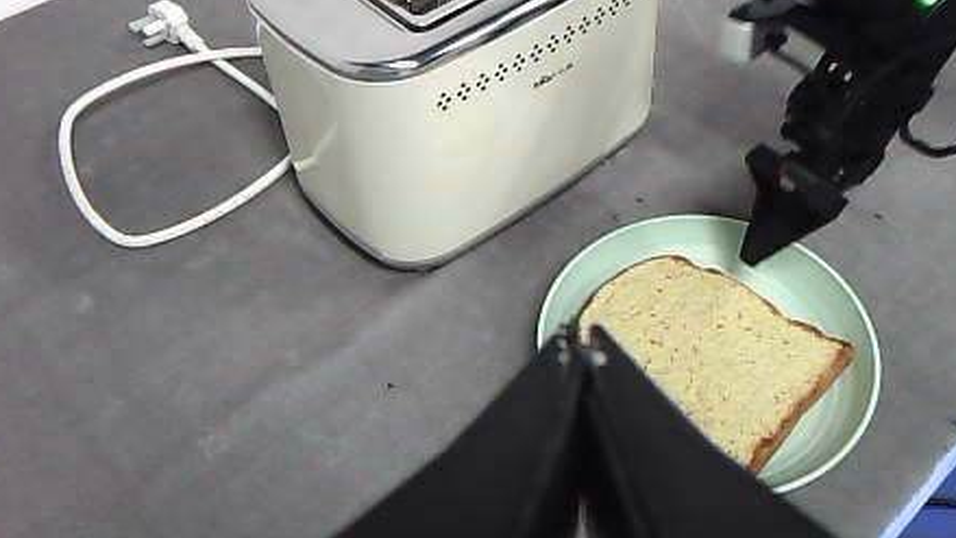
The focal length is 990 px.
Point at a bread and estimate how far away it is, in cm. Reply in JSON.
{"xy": [745, 369], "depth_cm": 58.1}
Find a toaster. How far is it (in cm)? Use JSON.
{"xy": [445, 96], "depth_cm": 54.4}
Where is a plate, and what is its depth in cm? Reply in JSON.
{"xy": [793, 277], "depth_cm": 62.7}
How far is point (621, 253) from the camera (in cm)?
64.0
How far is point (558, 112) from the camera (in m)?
0.627
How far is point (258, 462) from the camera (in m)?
0.554
